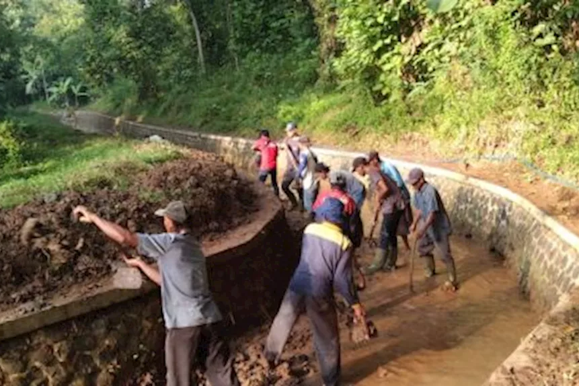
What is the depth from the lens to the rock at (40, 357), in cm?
562.9
